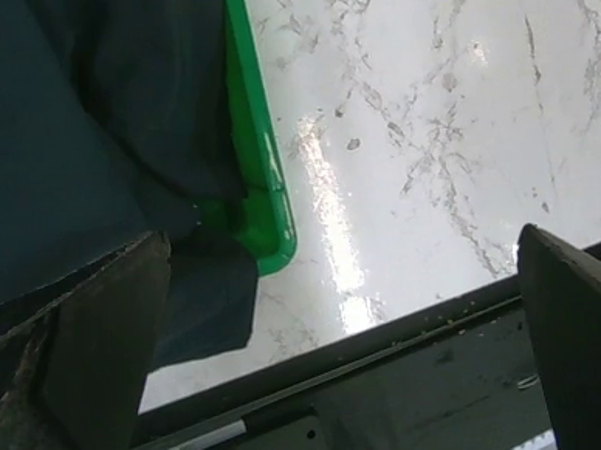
What left-right shift would put the TCP in line with the green plastic tray near column 250, row 147? (Unit: centimetres) left by 6 cm
Estimate depth: the green plastic tray near column 250, row 147. (Unit: centimetres) 37 cm
